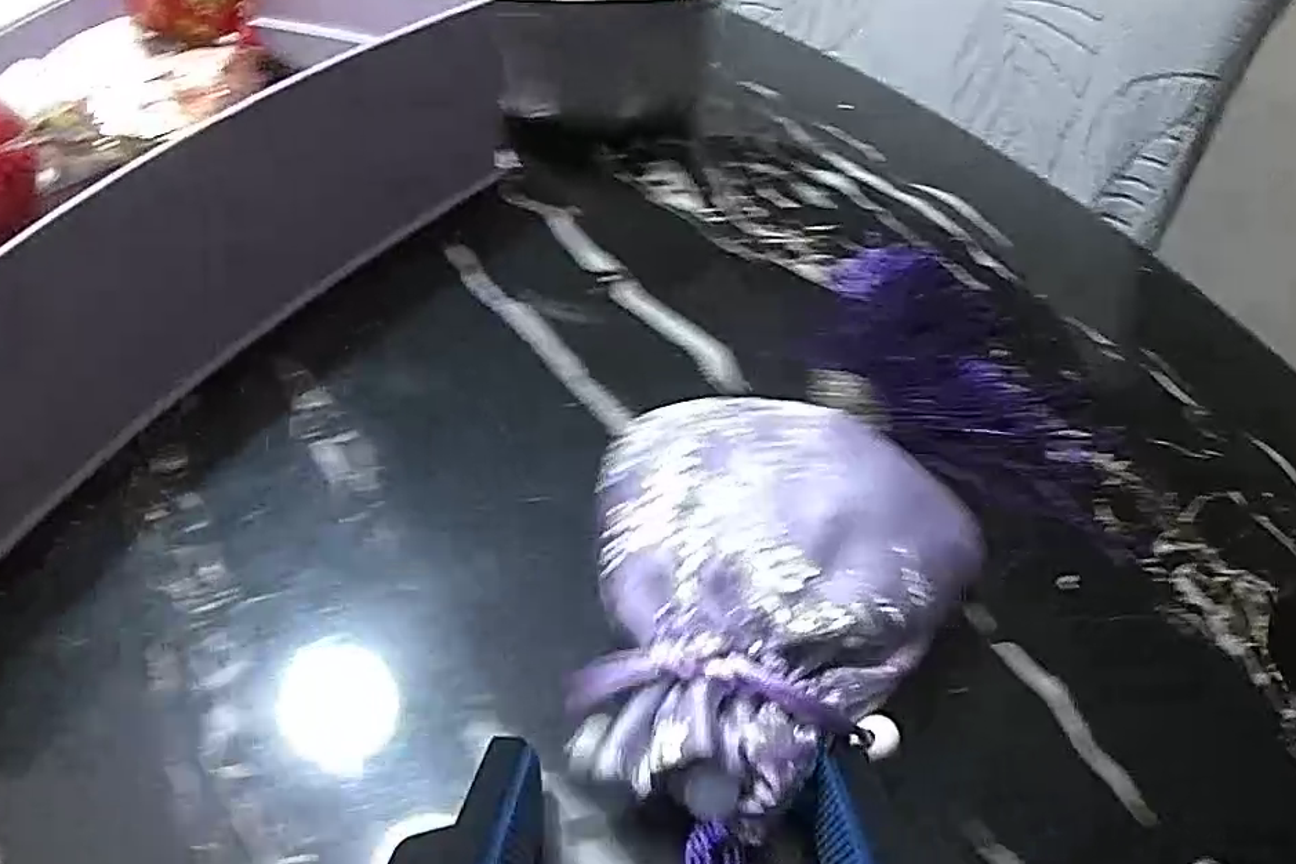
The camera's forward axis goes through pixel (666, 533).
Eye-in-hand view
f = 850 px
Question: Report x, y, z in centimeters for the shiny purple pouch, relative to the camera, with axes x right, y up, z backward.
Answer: (1.6, -0.2, -12.0)

